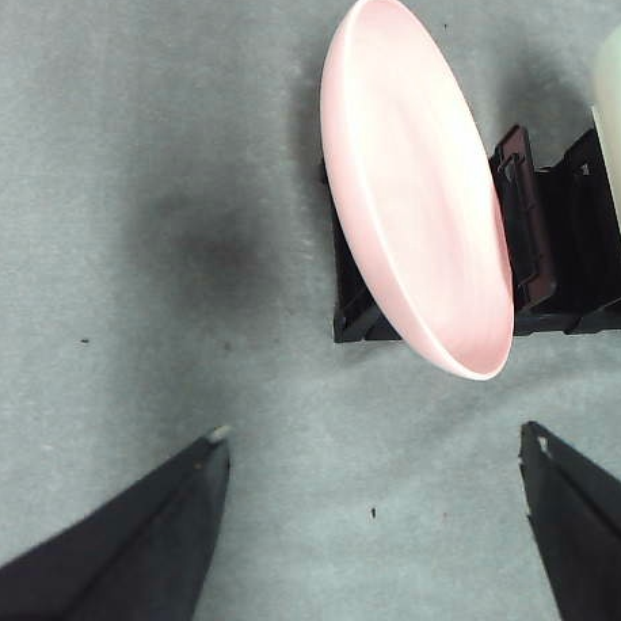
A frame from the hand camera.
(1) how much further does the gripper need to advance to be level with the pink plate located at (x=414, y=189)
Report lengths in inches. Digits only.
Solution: 8.9
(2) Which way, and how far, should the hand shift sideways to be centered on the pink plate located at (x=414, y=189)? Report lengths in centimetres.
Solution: right by 1.9
